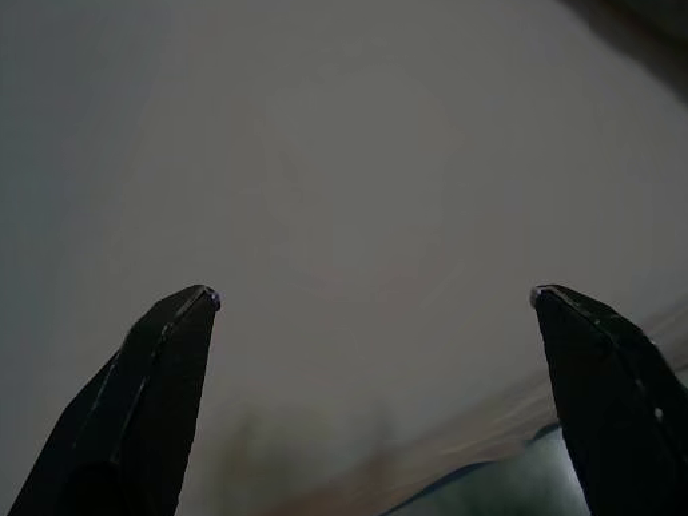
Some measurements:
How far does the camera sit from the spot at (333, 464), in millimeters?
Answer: Close to 332 millimeters.
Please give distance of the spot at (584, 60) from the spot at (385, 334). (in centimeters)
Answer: About 25.4 centimeters apart.
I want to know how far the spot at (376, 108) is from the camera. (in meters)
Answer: Around 0.434 meters.
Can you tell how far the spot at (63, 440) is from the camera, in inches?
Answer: I'd estimate 2.7 inches.
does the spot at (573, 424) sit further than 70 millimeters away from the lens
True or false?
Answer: true
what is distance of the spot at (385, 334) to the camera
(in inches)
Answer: 13.7 inches from the camera.
